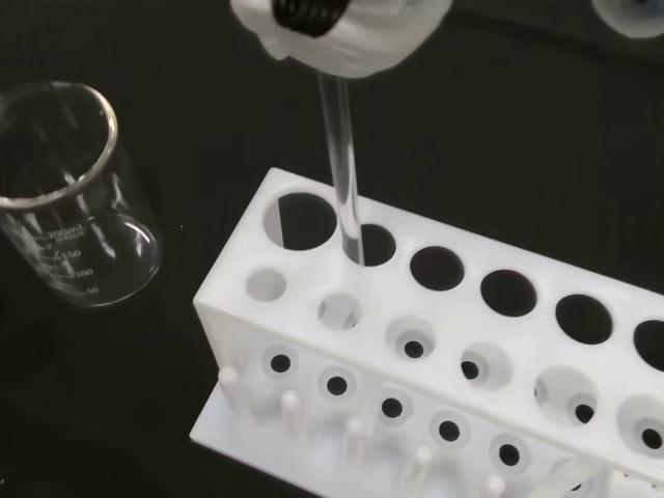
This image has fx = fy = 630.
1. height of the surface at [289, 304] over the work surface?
Its height is 9.6 cm.
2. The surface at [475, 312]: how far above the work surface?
Its height is 9.4 cm.
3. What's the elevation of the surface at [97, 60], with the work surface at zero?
Its height is 0.0 cm.
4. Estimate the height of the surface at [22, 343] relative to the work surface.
Its height is 0.0 cm.
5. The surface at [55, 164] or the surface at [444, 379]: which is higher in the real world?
It's the surface at [444, 379].
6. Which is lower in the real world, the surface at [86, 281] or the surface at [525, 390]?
It's the surface at [86, 281].
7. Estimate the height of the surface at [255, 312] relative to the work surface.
It's 9.7 cm up.
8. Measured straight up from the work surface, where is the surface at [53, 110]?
It's 8.6 cm up.
